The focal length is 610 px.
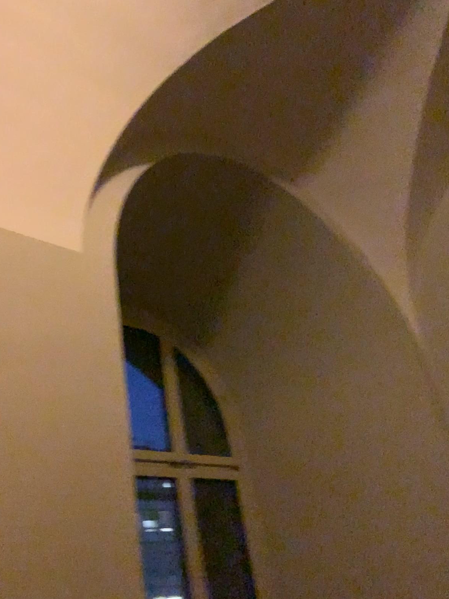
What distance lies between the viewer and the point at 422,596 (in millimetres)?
3434

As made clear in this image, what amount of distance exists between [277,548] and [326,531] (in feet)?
1.24

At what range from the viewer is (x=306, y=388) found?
427 cm

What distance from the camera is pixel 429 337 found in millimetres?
3969

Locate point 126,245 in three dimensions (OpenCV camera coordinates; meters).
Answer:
(-0.62, -0.34, 3.84)

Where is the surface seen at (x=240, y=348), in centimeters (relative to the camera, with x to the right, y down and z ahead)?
(12, 36, 453)

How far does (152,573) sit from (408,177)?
10.8 feet

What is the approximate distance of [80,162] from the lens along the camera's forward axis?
2486mm

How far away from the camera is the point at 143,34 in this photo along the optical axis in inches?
102

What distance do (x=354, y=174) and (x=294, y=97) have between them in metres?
0.72

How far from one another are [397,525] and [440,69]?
2.70 meters

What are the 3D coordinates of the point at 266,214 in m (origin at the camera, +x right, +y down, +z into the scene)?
(0.28, -0.56, 4.00)

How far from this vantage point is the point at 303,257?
4.17 m

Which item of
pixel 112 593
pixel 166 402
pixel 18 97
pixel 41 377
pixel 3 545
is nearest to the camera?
pixel 3 545

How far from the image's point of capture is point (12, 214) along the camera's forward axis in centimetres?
218

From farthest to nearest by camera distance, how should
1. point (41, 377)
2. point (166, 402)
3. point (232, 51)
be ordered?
point (166, 402) → point (232, 51) → point (41, 377)

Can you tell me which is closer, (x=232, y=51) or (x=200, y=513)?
(x=232, y=51)

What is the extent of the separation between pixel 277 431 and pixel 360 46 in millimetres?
2574

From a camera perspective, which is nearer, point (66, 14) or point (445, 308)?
point (66, 14)

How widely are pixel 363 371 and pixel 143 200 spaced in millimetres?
1835

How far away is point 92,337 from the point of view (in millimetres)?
2178

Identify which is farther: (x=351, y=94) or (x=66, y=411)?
(x=351, y=94)

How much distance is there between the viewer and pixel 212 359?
4.64 meters
